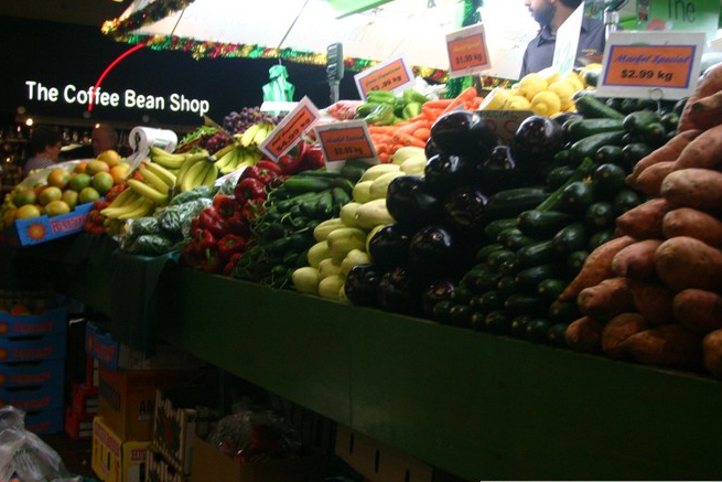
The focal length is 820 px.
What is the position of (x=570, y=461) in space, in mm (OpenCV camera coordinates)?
(326, 343, 1275)

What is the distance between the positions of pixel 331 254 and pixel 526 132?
685mm

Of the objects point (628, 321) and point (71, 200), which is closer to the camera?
point (628, 321)

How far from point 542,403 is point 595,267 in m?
0.24

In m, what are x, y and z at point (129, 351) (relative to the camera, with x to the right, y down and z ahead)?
(-1.03, 0.49, 3.68)

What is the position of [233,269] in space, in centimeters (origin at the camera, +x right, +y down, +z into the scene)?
(-42, 9, 268)

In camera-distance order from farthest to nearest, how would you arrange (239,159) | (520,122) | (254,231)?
(239,159)
(254,231)
(520,122)

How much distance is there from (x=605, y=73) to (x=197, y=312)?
1.66m

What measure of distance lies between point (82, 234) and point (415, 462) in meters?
2.83

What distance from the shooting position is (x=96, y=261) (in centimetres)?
391

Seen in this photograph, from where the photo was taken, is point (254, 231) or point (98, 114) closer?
point (254, 231)

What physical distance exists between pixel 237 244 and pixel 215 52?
3.78 meters

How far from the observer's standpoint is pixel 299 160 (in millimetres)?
2862

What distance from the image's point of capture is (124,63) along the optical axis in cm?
983

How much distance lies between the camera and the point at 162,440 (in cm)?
331

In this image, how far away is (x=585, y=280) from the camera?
132 cm

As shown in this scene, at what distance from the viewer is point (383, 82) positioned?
11.2 feet

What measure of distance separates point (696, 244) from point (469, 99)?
1647 mm

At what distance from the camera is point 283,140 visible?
3.10 meters

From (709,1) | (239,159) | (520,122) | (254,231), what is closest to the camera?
(520,122)

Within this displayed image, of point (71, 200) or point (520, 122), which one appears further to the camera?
point (71, 200)

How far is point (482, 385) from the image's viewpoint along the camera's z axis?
147cm

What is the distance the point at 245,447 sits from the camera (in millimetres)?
2650
